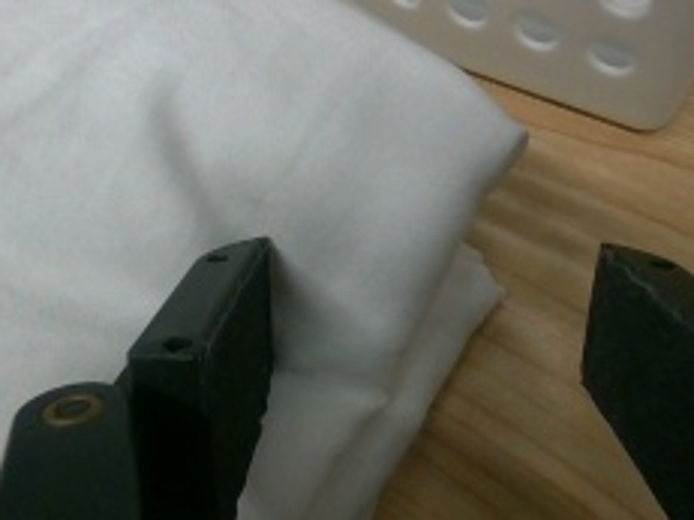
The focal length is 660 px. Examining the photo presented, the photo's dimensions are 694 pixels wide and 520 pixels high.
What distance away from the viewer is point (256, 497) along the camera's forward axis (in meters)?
0.088

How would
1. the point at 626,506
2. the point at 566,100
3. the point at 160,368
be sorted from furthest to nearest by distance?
the point at 566,100 > the point at 626,506 > the point at 160,368

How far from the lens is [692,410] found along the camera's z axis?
0.231 ft

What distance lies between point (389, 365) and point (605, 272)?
33mm

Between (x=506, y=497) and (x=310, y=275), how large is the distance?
0.183ft

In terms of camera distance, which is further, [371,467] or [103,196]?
[103,196]

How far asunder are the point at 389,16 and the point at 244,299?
9.2 cm

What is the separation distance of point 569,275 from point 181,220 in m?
0.075

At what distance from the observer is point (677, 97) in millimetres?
124

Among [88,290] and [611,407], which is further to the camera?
[88,290]

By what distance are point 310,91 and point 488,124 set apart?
2.8 centimetres

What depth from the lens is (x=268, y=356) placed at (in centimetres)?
9.3

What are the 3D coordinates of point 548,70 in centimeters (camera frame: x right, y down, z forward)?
(4.2, -3.9, 13.5)

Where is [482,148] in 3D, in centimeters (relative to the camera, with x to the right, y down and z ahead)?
(1.9, -1.5, 9.0)

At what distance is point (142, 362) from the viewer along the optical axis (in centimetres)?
6.9

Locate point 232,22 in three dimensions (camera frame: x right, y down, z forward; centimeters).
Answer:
(-1.9, -4.0, 11.2)

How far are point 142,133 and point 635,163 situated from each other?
0.098 m

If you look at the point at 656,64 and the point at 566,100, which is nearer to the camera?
the point at 656,64

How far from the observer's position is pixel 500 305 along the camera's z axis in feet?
0.424

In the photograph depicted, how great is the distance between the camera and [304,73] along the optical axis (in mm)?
101

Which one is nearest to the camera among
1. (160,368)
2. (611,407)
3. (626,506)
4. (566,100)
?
(160,368)

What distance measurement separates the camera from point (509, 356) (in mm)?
125

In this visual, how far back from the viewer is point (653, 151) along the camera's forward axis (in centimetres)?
13.5
